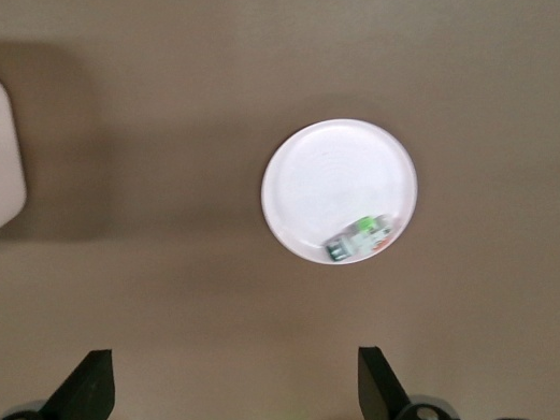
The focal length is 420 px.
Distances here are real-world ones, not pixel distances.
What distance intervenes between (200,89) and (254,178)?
126 millimetres

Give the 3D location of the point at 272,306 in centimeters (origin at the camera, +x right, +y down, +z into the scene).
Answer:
(-1.1, 13.5, 58.3)

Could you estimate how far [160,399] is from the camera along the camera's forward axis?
64.4cm

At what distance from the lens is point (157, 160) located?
51.7cm

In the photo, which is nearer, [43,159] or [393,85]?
[393,85]

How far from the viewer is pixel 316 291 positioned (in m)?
0.574

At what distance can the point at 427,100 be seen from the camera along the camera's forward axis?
487 millimetres

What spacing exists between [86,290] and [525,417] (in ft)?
2.217

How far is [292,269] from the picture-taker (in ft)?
1.848

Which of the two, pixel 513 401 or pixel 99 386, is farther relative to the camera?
pixel 513 401

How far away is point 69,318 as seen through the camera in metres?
0.598

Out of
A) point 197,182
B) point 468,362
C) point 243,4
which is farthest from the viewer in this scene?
point 468,362

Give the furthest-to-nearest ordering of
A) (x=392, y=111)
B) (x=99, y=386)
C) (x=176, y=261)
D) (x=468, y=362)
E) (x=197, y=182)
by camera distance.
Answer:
1. (x=468, y=362)
2. (x=176, y=261)
3. (x=197, y=182)
4. (x=392, y=111)
5. (x=99, y=386)

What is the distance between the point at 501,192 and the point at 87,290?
56.8cm

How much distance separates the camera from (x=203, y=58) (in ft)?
1.560

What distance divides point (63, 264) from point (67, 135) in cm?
18.4

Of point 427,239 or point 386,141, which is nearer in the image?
point 386,141

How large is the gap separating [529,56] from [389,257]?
28.2 cm

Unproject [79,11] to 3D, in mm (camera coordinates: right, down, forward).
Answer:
(-230, -228, 460)

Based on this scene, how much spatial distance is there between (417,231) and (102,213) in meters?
0.412

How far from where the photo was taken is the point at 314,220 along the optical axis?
0.535m

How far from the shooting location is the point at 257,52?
472mm

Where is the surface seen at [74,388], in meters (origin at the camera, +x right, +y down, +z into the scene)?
(-0.060, 0.052, 0.119)
